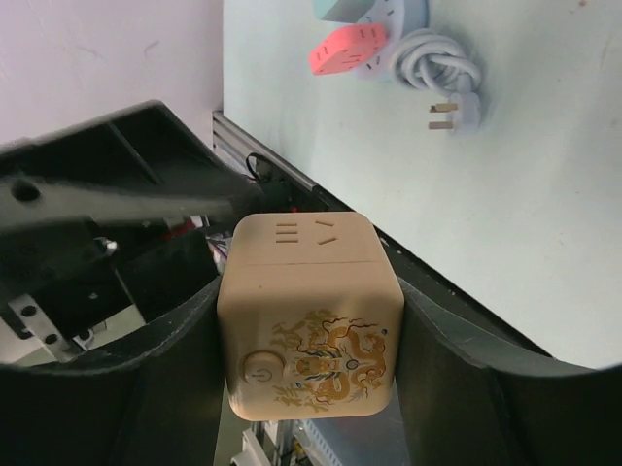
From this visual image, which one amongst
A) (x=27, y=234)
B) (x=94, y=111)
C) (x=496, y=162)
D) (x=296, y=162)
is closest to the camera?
(x=27, y=234)

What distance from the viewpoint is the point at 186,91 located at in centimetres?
73.6

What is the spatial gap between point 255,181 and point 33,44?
0.389 m

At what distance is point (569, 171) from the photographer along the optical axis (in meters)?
0.274

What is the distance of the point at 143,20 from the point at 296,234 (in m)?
0.682

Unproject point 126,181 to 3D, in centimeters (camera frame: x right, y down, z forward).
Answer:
(-7.6, -2.2, 15.2)

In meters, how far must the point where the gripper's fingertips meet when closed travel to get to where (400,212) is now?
0.293

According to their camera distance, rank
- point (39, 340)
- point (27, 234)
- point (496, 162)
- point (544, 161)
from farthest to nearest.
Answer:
point (496, 162)
point (544, 161)
point (39, 340)
point (27, 234)

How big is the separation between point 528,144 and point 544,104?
31mm

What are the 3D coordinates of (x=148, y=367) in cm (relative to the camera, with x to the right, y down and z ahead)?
(-2.9, 2.3, 6.6)

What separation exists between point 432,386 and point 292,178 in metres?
0.515

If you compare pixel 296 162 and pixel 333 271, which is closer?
pixel 333 271

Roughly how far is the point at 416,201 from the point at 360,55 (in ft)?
0.507

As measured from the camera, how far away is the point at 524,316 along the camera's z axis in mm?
330

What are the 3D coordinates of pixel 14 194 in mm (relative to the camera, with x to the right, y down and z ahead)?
(-108, -15, 135)

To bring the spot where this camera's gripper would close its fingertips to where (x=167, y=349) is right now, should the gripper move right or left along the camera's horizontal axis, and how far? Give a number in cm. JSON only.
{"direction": "left", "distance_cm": 2.8}

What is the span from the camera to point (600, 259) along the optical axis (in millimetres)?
271

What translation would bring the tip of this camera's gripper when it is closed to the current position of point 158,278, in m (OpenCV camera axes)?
(-0.085, 0.007, 0.060)

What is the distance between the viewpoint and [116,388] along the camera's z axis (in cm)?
5.6

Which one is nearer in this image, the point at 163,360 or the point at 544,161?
the point at 163,360

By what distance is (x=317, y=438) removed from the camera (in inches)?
29.82

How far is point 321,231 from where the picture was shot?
13.2 cm

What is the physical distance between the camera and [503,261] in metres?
0.334

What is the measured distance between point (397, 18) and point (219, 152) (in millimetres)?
559

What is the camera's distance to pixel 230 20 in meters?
0.644

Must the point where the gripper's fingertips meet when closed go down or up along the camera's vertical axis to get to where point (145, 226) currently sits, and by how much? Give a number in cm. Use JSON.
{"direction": "up", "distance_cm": 2.2}

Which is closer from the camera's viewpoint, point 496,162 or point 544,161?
point 544,161
